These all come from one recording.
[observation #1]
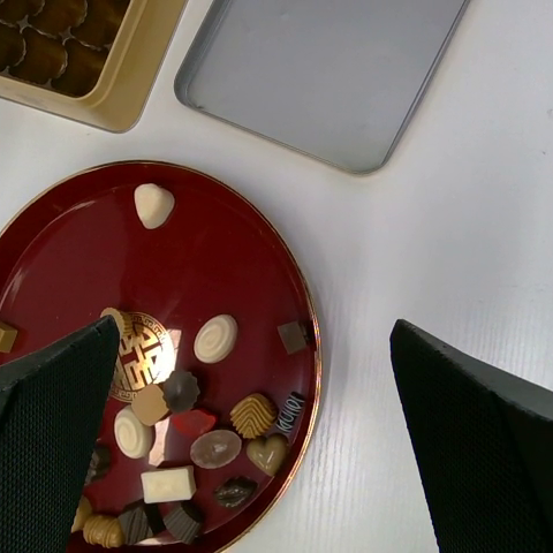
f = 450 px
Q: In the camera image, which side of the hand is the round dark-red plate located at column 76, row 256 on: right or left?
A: left
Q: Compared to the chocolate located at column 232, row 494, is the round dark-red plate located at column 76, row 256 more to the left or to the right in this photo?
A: left
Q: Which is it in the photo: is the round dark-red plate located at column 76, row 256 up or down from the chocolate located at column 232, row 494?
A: up
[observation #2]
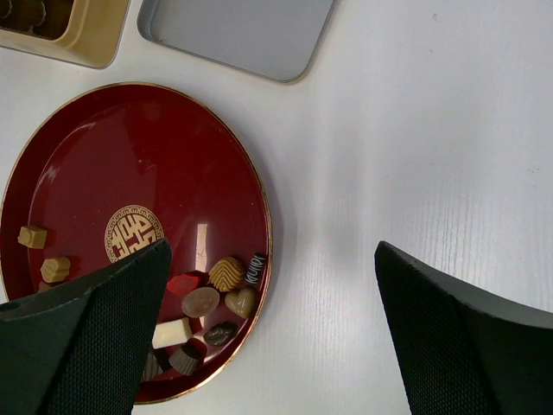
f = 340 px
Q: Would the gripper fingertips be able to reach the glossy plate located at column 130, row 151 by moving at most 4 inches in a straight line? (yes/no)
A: no
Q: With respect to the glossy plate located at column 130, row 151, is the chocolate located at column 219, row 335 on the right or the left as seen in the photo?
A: right
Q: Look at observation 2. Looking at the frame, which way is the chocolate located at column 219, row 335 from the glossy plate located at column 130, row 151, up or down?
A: down
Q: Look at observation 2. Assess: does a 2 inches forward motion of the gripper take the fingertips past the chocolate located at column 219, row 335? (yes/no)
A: yes
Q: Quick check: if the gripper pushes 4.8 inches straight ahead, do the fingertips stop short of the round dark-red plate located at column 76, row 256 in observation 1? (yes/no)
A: yes
